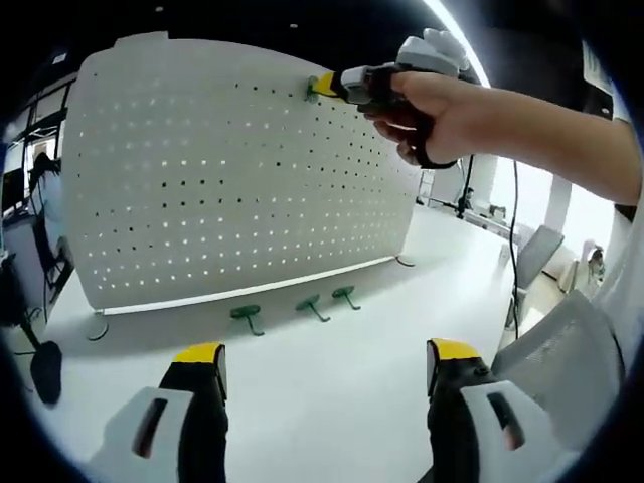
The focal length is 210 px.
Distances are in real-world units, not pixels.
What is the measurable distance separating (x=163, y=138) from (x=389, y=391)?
15.47 inches

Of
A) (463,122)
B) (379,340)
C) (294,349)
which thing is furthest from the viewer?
(379,340)

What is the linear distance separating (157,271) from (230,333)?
0.134 meters

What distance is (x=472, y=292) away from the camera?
44.0 cm

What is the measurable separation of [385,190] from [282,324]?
1.101 feet

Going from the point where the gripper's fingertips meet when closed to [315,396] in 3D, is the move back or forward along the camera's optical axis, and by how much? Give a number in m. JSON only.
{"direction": "forward", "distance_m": 0.059}

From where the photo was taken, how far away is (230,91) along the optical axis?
190 mm

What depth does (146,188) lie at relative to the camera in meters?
0.179

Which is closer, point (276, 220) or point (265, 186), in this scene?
point (265, 186)

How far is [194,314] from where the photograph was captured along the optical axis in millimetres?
254

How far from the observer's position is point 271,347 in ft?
0.781

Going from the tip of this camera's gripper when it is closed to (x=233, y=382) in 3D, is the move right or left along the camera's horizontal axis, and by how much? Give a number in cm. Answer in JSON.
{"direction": "left", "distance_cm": 9.5}

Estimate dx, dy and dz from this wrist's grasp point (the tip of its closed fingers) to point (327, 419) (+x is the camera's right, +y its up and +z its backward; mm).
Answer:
(5, -120, -35)

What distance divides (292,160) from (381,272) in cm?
32.1

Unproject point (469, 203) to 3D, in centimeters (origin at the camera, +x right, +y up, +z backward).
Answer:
(268.4, 78.6, -324.3)

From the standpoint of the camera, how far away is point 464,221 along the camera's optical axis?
5.248ft

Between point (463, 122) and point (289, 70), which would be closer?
point (463, 122)

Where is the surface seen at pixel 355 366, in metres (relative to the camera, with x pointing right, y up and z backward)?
(0.038, -0.148, -0.229)

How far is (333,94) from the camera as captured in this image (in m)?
0.220

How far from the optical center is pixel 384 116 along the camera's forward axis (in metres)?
0.213

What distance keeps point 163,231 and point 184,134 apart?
123 millimetres

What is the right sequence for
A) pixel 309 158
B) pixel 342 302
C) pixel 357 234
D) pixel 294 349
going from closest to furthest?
pixel 294 349
pixel 309 158
pixel 342 302
pixel 357 234

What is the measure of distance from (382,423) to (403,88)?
331 mm

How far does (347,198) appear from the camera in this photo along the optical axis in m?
0.379

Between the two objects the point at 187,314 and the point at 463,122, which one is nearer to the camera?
the point at 463,122

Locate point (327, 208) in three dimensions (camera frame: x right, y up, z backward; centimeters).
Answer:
(0.4, 6.4, -36.0)

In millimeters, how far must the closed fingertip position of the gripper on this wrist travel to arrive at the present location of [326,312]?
205
